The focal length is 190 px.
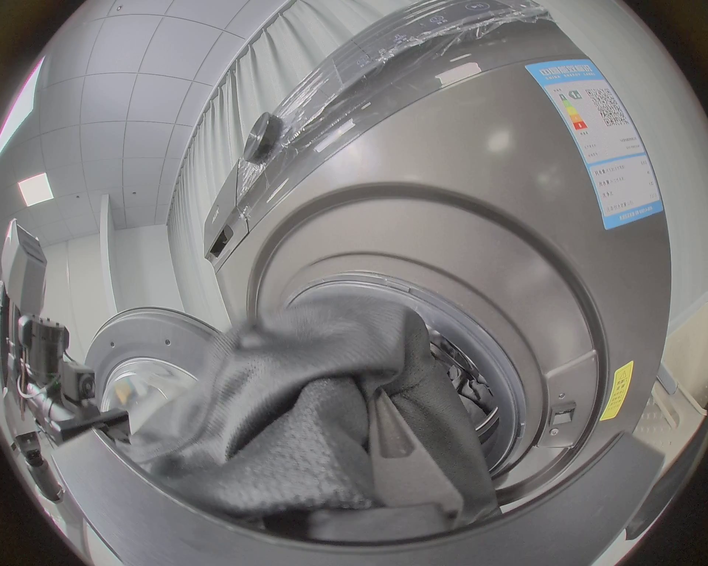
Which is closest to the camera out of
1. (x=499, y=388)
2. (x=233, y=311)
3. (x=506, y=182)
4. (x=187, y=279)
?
(x=506, y=182)

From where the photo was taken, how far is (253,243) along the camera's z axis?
0.23m

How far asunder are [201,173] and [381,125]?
2.39m

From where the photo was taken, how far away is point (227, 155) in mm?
1129

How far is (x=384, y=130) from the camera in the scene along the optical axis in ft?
0.36

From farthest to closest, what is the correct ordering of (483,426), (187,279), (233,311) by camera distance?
1. (187,279)
2. (233,311)
3. (483,426)

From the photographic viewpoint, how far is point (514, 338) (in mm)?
106

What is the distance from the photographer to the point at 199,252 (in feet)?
5.69

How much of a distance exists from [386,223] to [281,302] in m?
0.17

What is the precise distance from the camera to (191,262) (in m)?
2.01

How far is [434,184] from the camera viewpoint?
0.11 metres

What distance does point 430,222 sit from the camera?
0.12 meters

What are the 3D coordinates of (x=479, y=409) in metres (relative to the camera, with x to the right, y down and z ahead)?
(0.215, 0.220, 0.258)

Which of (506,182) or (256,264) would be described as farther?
(256,264)

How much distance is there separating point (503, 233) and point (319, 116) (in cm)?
16.2

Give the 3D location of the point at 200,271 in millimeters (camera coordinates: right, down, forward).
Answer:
(-1757, -131, 1805)

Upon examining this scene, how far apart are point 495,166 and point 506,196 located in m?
0.02

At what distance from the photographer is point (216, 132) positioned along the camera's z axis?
1225 mm

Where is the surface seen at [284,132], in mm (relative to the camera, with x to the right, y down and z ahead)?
(-70, -147, 152)

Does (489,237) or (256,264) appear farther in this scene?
(256,264)

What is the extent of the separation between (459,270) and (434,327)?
0.04 meters

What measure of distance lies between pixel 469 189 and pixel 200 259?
2401 millimetres
